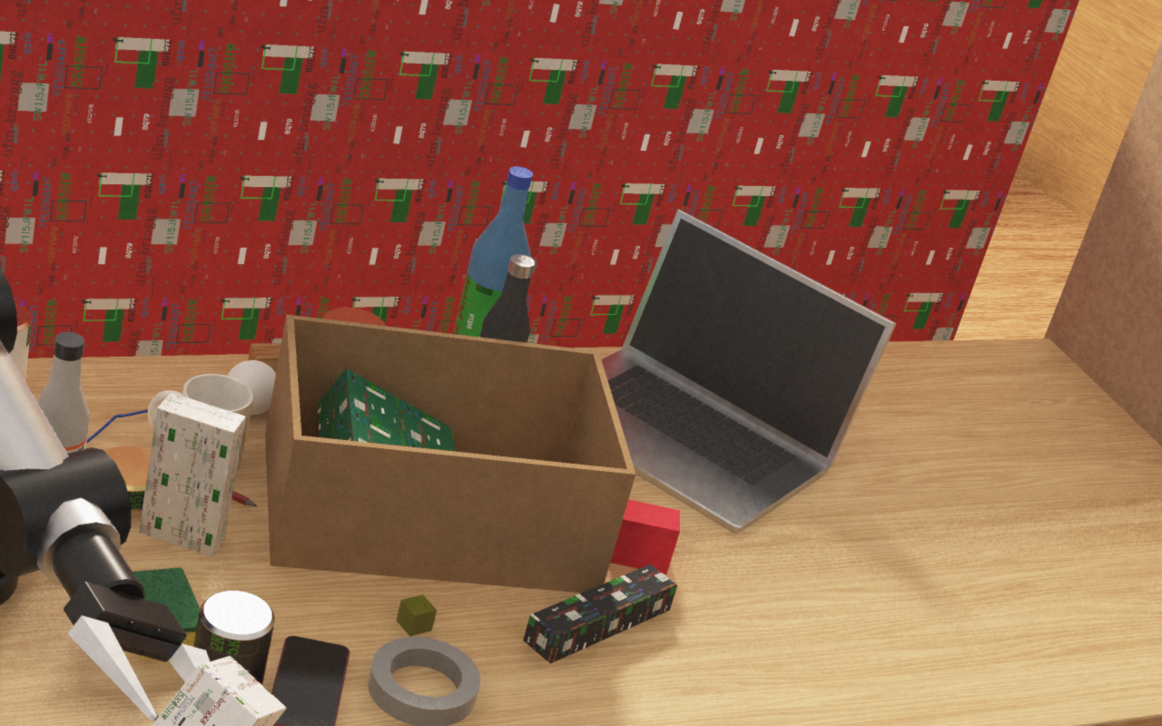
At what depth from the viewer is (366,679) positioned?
2.129 metres

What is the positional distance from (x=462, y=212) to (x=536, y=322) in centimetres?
24.6

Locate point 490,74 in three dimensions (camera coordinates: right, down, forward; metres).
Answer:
(-0.124, -0.395, 2.802)

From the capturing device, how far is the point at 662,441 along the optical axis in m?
2.642

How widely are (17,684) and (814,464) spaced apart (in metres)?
1.108

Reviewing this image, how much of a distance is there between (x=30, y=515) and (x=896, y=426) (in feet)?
4.344

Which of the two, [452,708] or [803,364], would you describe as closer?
[452,708]

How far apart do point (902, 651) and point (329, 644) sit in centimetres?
68.5

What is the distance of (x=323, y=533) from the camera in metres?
2.243

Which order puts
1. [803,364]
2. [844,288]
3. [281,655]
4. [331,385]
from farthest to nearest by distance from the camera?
1. [844,288]
2. [803,364]
3. [331,385]
4. [281,655]

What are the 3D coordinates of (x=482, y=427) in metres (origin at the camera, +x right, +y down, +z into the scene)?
(-0.121, 0.080, 2.506)

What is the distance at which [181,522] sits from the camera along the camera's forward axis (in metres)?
2.233

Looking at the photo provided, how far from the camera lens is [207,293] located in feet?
9.251

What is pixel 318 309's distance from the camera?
9.532 feet

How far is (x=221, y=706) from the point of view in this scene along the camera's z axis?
68.81 inches

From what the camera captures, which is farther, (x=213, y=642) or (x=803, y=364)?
(x=803, y=364)

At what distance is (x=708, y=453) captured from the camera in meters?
2.642
